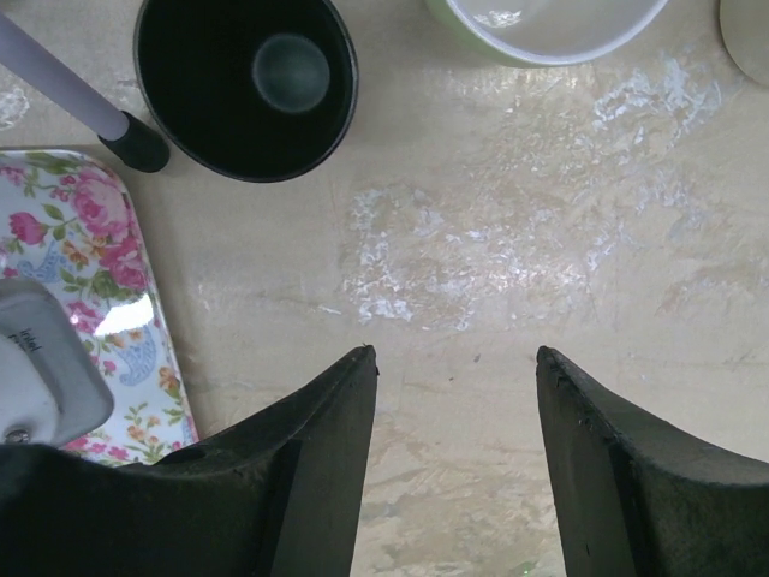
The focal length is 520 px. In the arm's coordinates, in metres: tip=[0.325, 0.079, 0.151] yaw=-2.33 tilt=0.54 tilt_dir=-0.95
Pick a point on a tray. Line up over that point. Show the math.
Tray: pixel (85, 241)
Where the gripper would land: (426, 272)
Error right in the image ≈ -0.165 m
Error up in the image ≈ 0.023 m
Image right, in the arm's axes = (cos(yaw), sin(yaw)) = (cos(-2.33), sin(-2.33)) = (-0.688, -0.725)
Image up, in the arm's axes = (-sin(yaw), cos(yaw)) = (0.725, -0.688)
Move = error right * image right + error up * image up = -0.165 * (-0.688, -0.725) + 0.023 * (0.725, -0.688) = (0.130, 0.104) m
Goal = tip + move = (0.325, 0.079) + (0.130, 0.104) = (0.455, 0.183) m
Length of the move = sqrt(0.130^2 + 0.104^2) = 0.166 m
Lined up already (within 0.02 m)? 0.166 >= 0.02, so no
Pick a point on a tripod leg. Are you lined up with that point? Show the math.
Tripod leg: pixel (37, 66)
Where the gripper would land: (426, 272)
Error right in the image ≈ -0.134 m
Error up in the image ≈ 0.092 m
Image right, in the arm's axes = (cos(yaw), sin(yaw)) = (cos(-2.33), sin(-2.33)) = (-0.688, -0.725)
Image up, in the arm's axes = (-sin(yaw), cos(yaw)) = (0.725, -0.688)
Move = error right * image right + error up * image up = -0.134 * (-0.688, -0.725) + 0.092 * (0.725, -0.688) = (0.159, 0.034) m
Goal = tip + move = (0.325, 0.079) + (0.159, 0.034) = (0.484, 0.113) m
Length of the move = sqrt(0.159^2 + 0.034^2) = 0.163 m
Lined up (within 0.02 m)? 0.163 >= 0.02, so no
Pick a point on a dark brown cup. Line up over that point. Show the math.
Dark brown cup: pixel (245, 78)
Where the gripper would land: (426, 272)
Error right in the image ≈ -0.078 m
Error up in the image ≈ 0.094 m
Image right, in the arm's axes = (cos(yaw), sin(yaw)) = (cos(-2.33), sin(-2.33)) = (-0.688, -0.725)
Image up, in the arm's axes = (-sin(yaw), cos(yaw)) = (0.725, -0.688)
Move = error right * image right + error up * image up = -0.078 * (-0.688, -0.725) + 0.094 * (0.725, -0.688) = (0.122, -0.008) m
Goal = tip + move = (0.325, 0.079) + (0.122, -0.008) = (0.447, 0.071) m
Length of the move = sqrt(0.122^2 + (-0.008)^2) = 0.122 m
Lined up already (within 0.02 m)? 0.122 >= 0.02, so no
